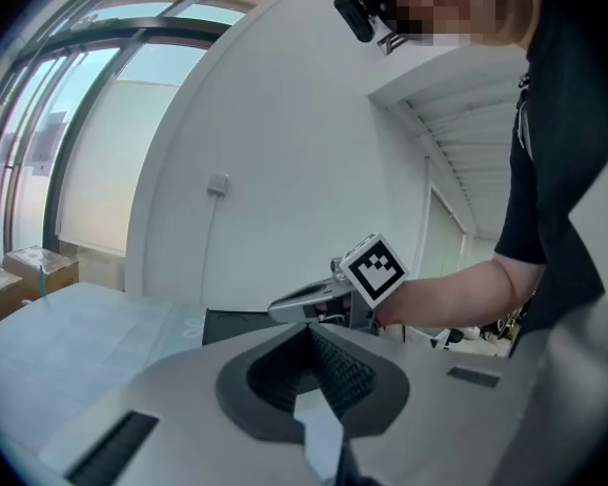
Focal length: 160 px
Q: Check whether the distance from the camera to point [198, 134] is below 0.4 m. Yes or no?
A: no
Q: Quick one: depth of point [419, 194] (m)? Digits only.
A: 1.504
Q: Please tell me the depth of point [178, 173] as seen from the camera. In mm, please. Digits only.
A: 587
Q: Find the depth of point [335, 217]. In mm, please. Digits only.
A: 993
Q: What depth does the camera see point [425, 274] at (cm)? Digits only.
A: 190.7
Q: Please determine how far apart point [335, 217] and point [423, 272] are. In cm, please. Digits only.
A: 177.7
